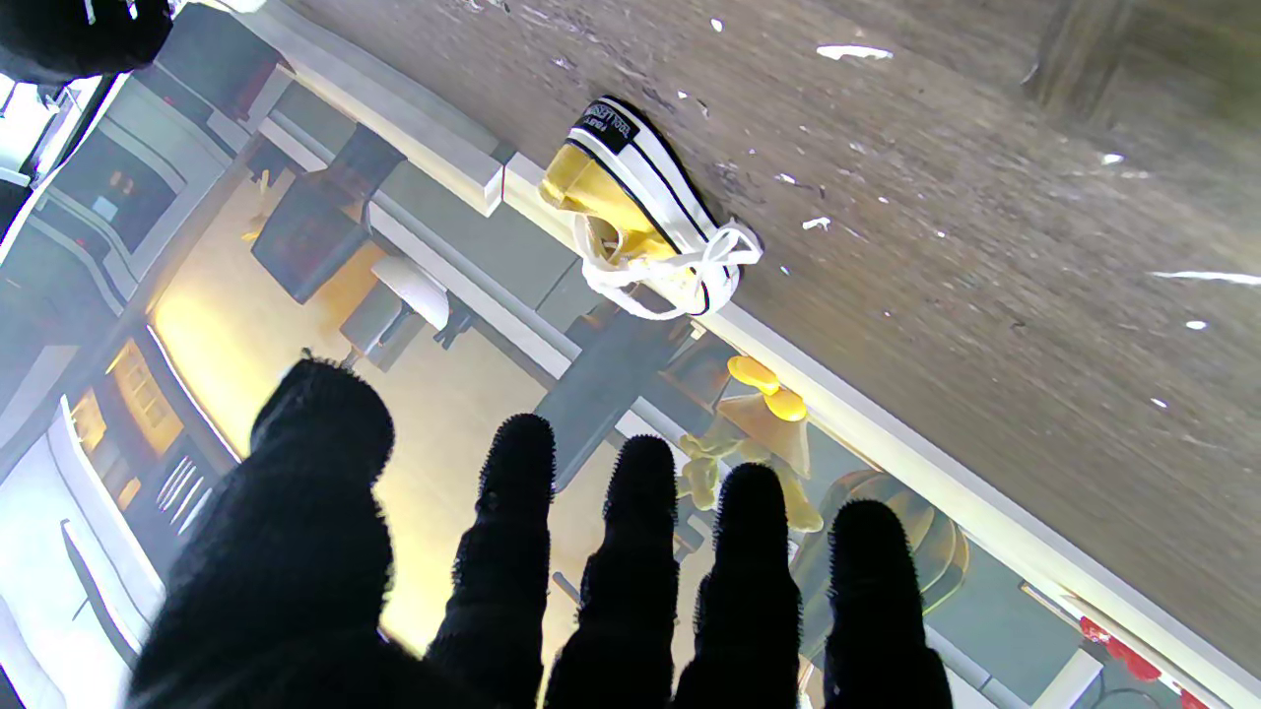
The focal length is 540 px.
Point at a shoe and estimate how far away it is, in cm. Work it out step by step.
Location: (650, 239)
Edges: (584, 274), (686, 177)
Size in the image = √((686 - 584)² + (274 - 177)²) = 141 px
Actual size ≈ 9.2 cm
Distance = focal length × actual size / size in the image = 540 × 9.2 / 141 = 35.2 cm
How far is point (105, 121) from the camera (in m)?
0.890
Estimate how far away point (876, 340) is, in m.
0.373
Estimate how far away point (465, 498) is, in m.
0.642
